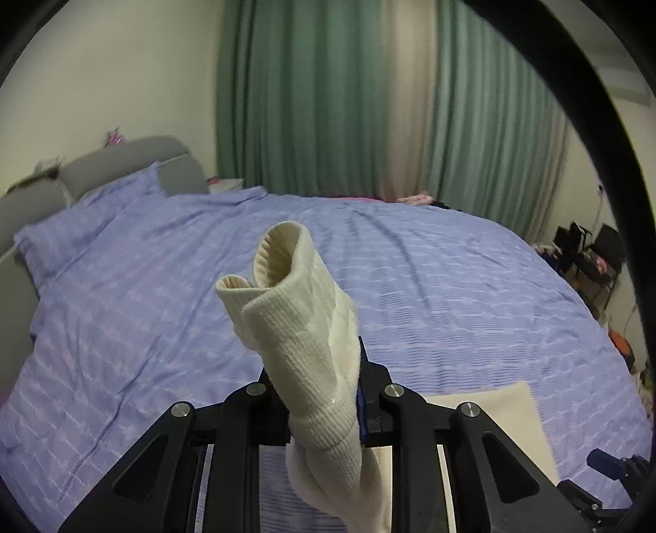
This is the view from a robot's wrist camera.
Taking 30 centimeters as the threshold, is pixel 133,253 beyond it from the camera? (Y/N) Y.
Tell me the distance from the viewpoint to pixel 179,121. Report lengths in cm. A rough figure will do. 137 centimeters.
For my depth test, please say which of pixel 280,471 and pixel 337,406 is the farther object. Pixel 280,471.
